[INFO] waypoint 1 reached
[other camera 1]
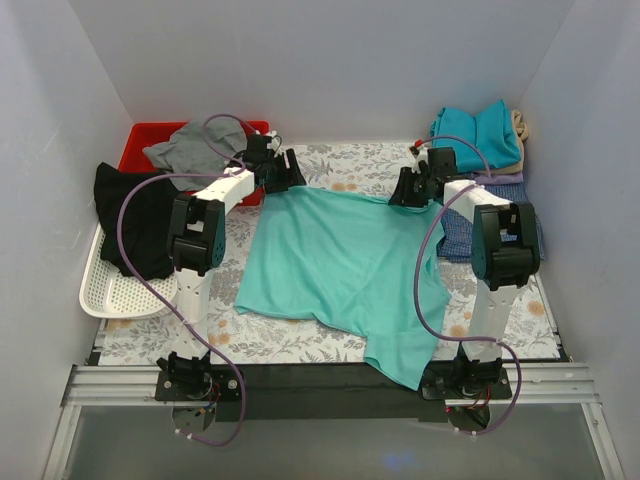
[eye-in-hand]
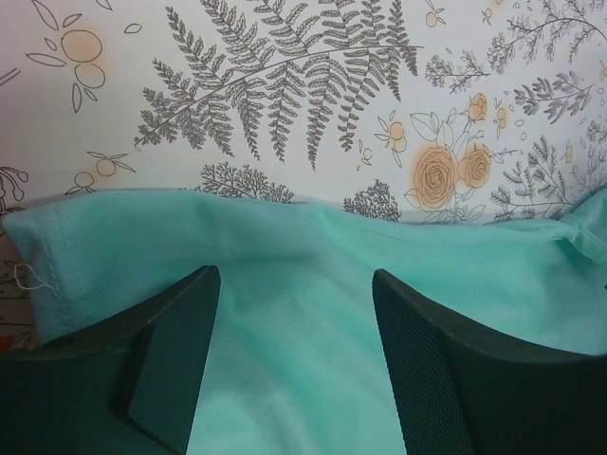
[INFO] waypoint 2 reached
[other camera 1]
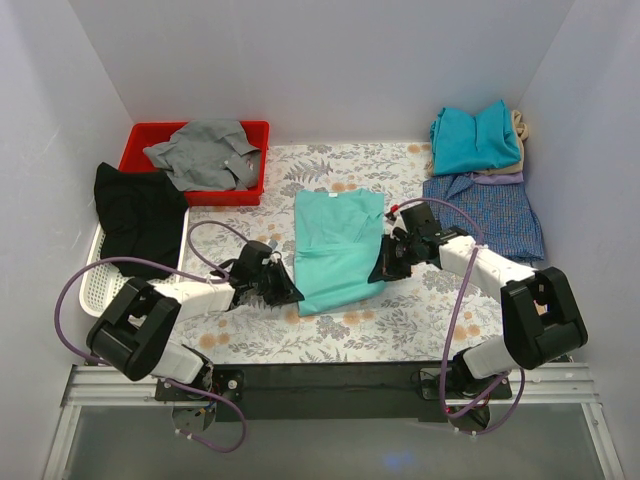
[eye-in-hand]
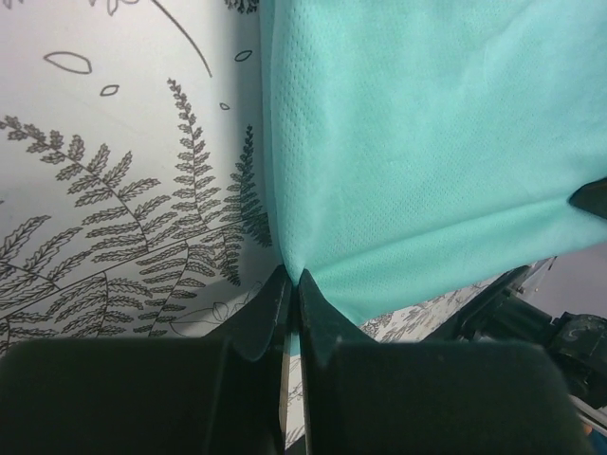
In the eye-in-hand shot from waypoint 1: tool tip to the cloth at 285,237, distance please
approx 2.6 centimeters
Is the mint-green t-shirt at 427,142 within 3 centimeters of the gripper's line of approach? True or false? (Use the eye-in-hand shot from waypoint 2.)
False
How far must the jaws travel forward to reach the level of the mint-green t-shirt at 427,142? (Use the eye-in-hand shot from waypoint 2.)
About 4.5 centimeters.
